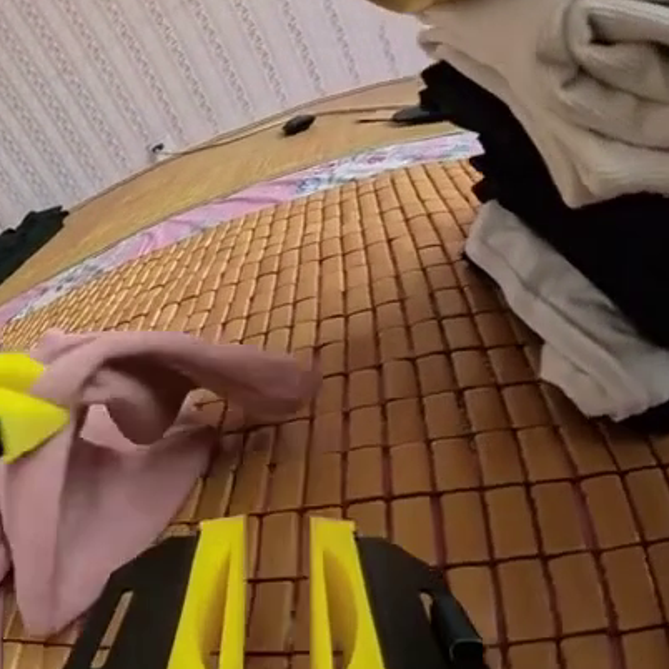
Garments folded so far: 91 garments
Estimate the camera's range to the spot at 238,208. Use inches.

28.9in.

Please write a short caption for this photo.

Robot gripper near cloth and folded laundry

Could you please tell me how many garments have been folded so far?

91 garments

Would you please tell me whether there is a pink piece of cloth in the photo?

Yes, there is a pink piece of cloth on the left.

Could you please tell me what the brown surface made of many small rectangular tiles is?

It is a mat made of small tiles that look like bamboo or wood.

